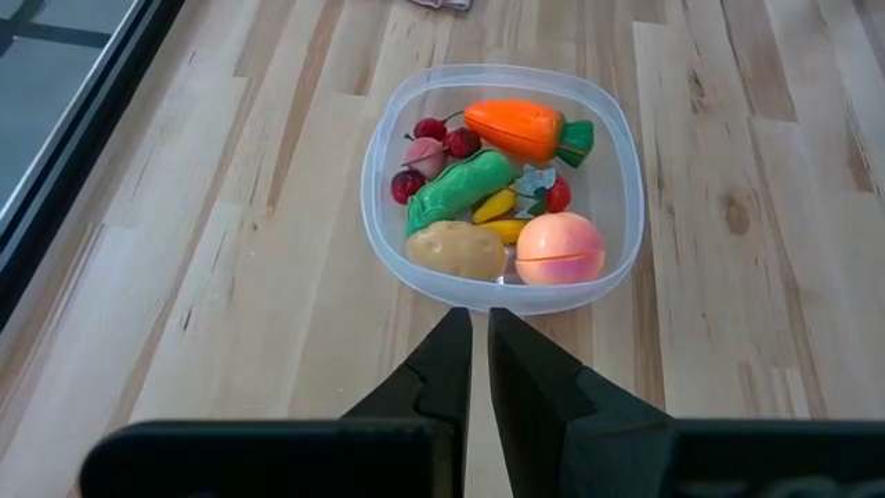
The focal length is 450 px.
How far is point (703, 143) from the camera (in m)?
0.361
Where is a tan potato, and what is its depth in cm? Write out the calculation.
Pixel: (452, 248)
Opposite edges: (410, 239), (505, 257)
Apparent size = √((505 - 410)² + (257 - 239)²) = 97 px
Physical size ≈ 6.3 cm
Depth = focal length × physical size / apparent size = 450 × 6.3 / 97 = 29.2 cm
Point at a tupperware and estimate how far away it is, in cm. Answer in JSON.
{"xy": [447, 87], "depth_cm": 37.5}
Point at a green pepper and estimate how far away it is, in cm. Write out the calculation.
Pixel: (484, 173)
Opposite edges: (407, 219), (506, 159)
Apparent size = √((506 - 407)² + (219 - 159)²) = 116 px
Physical size ≈ 7.8 cm
Depth = focal length × physical size / apparent size = 450 × 7.8 / 116 = 30.3 cm
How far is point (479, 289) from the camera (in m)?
0.280
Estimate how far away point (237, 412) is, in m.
0.259
